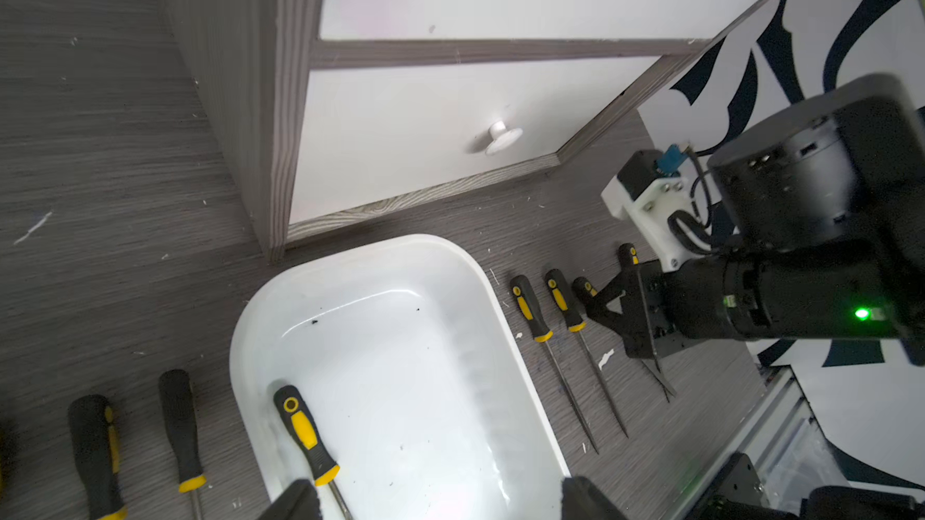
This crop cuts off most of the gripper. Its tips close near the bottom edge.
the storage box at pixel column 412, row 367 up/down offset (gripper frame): Down 7.3 cm.
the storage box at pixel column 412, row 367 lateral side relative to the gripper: Left.
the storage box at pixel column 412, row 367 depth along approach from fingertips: 15.2 cm.
